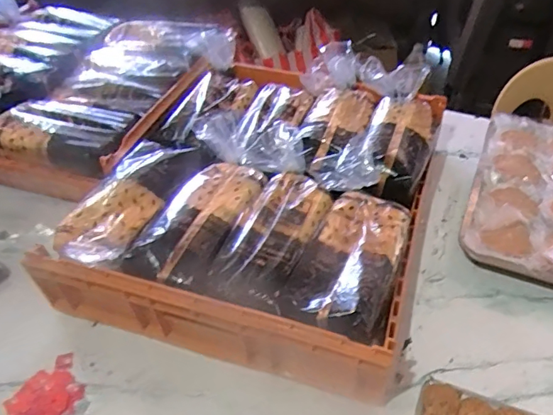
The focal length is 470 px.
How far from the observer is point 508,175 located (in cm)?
80.4

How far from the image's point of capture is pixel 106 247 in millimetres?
627

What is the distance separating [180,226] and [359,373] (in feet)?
0.981

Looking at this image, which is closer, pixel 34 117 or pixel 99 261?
pixel 99 261

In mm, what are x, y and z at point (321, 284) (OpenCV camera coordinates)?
(56, 93, 569)

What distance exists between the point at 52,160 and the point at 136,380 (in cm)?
42.2

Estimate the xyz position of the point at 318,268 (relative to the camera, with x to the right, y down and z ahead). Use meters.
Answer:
(0.053, 0.076, 0.588)

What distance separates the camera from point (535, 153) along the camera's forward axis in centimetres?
84.7

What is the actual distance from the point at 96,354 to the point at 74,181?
33.0 cm

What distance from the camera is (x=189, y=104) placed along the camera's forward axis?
0.883 meters

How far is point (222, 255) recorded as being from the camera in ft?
2.070

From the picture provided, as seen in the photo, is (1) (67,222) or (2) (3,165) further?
(2) (3,165)

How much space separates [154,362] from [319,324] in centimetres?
25.4

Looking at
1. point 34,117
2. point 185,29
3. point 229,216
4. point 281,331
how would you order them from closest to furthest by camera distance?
point 281,331, point 229,216, point 34,117, point 185,29

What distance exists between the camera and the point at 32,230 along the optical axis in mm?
855

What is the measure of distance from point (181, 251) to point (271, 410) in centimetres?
23.0

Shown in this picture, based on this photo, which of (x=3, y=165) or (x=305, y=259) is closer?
(x=305, y=259)

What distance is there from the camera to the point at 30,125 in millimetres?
862

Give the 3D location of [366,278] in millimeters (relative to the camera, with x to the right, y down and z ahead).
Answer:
(110, 86, 566)

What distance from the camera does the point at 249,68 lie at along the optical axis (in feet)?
3.108

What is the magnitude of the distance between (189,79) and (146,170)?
0.257 m

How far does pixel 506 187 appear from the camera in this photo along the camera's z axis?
2.588 ft

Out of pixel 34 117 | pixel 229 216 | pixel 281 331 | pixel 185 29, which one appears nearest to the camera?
pixel 281 331
